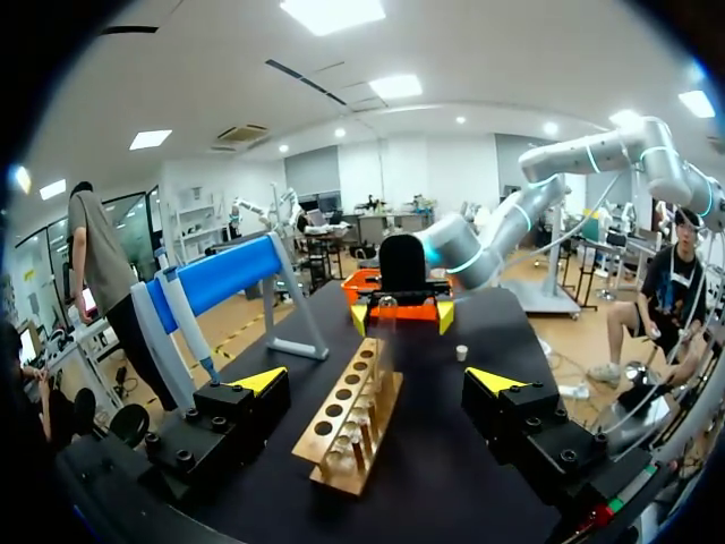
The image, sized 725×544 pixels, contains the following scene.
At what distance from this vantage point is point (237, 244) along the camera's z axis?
2.770 m

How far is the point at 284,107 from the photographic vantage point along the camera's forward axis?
257.5cm

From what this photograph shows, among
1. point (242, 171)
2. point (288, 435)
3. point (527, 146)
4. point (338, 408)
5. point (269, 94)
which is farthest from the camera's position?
point (242, 171)

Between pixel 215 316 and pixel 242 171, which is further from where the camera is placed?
pixel 242 171

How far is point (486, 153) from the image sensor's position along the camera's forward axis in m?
4.272

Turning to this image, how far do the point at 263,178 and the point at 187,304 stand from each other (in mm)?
6182

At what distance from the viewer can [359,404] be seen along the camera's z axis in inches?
11.28

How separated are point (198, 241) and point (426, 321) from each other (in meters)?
4.715

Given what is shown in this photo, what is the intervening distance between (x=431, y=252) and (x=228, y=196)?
5.332 metres

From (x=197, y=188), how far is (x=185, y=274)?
4789mm

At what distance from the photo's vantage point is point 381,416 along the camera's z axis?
12.47 inches

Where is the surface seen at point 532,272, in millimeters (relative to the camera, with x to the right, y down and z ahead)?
(2365, -162, 3037)

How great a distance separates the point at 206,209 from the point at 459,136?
17.970 ft

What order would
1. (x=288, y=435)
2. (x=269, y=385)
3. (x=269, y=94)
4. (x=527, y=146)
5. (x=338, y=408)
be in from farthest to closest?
1. (x=527, y=146)
2. (x=269, y=94)
3. (x=288, y=435)
4. (x=338, y=408)
5. (x=269, y=385)

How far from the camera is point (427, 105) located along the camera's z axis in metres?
2.931

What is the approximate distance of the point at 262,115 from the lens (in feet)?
8.644

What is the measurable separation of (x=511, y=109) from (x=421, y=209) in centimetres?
237.3

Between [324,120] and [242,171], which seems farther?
[242,171]

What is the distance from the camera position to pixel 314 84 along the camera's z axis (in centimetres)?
208.1

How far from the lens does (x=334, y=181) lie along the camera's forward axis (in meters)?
5.532

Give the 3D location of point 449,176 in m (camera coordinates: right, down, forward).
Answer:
(1.616, -2.320, 4.674)

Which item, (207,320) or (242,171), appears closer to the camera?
(207,320)

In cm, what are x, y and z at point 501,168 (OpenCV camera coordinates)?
(276.4, -251.1, 429.3)
